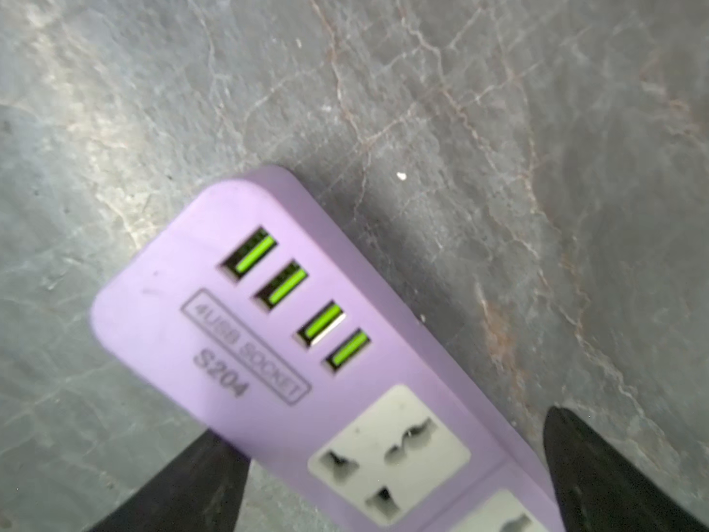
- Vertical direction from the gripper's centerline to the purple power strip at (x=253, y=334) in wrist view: up
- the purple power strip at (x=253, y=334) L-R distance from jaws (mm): 33 to the left
